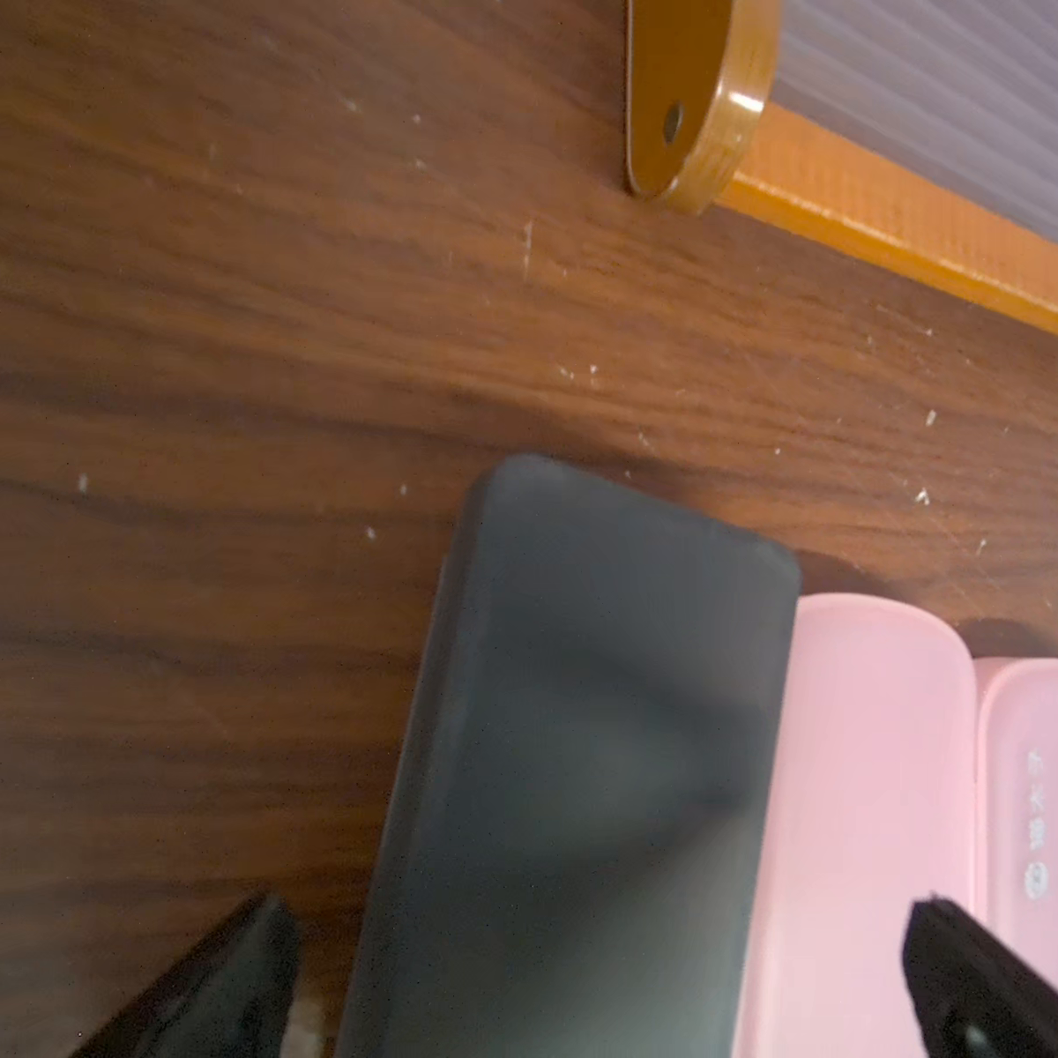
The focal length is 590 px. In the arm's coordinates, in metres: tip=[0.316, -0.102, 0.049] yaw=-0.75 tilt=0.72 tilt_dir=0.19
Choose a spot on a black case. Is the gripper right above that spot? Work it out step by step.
Black case: pixel (577, 733)
Going straight down, the gripper lands at: (596, 886)
Error right in the image ≈ -0.003 m
Error up in the image ≈ 0.024 m
Image right, in the arm's axes = (cos(yaw), sin(yaw)) = (cos(-0.75), sin(-0.75)) = (0.732, -0.682)
Image up, in the arm's axes = (-sin(yaw), cos(yaw)) = (0.682, 0.732)
Move = error right · image right + error up · image up = -0.003 · (0.732, -0.682) + 0.024 · (0.682, 0.732) = (0.014, 0.020) m
Goal = tip + move = (0.316, -0.102) + (0.014, 0.020) = (0.330, -0.082) m
Length of the move = √(0.014² + 0.020²) = 0.024 m
Lined up (within 0.02 m)? 0.024 ≥ 0.02, so no
